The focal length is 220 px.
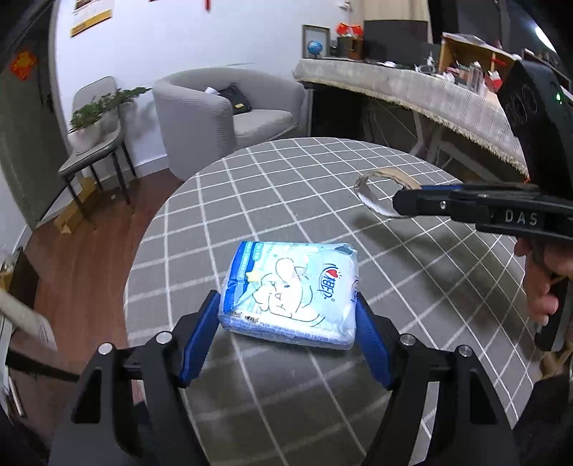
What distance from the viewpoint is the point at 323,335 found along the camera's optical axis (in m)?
0.094

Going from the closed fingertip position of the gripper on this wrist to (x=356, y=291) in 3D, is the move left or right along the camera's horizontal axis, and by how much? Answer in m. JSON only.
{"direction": "right", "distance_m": 0.037}

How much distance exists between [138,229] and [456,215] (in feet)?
3.931

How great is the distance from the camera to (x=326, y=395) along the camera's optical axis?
10.1 cm

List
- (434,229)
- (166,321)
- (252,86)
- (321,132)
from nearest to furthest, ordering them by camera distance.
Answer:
(166,321)
(434,229)
(252,86)
(321,132)

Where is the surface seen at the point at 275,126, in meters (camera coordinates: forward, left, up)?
(0.989, 0.045, 0.548)

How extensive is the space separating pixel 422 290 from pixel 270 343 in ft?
0.409

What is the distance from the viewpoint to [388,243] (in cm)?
18.6

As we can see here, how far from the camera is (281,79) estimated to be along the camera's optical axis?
40.58 inches

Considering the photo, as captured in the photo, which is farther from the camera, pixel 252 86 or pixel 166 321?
pixel 252 86

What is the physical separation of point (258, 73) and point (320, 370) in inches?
56.52

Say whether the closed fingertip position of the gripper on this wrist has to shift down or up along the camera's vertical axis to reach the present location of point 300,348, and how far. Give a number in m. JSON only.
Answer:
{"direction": "down", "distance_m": 0.033}

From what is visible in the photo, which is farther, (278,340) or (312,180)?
(312,180)

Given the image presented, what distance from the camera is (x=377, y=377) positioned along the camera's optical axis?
67mm

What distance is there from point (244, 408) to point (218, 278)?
9.5 centimetres

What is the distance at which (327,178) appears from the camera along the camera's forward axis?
0.263 m

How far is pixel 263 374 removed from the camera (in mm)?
111

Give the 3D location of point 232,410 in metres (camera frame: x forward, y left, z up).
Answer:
(0.093, 0.029, -0.097)

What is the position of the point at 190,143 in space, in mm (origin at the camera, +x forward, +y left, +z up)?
(821, 403, 402)

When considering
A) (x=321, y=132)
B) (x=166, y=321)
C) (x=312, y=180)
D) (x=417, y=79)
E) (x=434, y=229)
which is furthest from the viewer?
(x=321, y=132)

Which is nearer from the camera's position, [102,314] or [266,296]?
[266,296]

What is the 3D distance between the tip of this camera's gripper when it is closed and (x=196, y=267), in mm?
80

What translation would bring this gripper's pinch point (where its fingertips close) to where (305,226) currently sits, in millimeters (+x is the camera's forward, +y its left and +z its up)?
(70, -19, 45)

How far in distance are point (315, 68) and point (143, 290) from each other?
5.082ft

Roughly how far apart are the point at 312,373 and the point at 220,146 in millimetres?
820

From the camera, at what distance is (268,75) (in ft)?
3.438

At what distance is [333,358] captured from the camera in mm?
118
